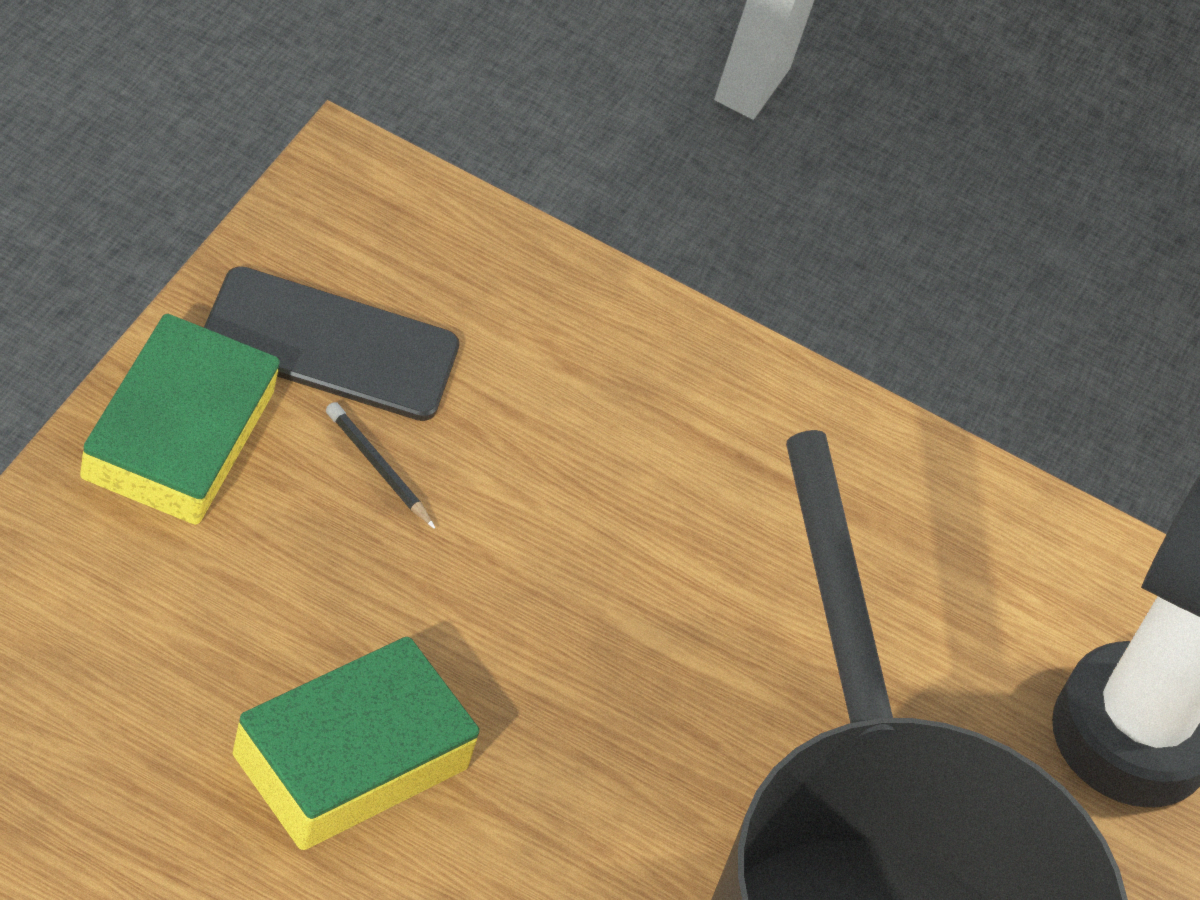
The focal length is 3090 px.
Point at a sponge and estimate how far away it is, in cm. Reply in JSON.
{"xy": [179, 418], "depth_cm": 171.1}
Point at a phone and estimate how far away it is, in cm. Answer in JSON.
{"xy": [337, 342], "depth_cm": 179.6}
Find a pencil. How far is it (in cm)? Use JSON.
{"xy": [377, 461], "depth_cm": 174.8}
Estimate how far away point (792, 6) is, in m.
3.06
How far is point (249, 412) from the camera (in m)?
1.72
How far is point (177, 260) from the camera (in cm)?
291.4
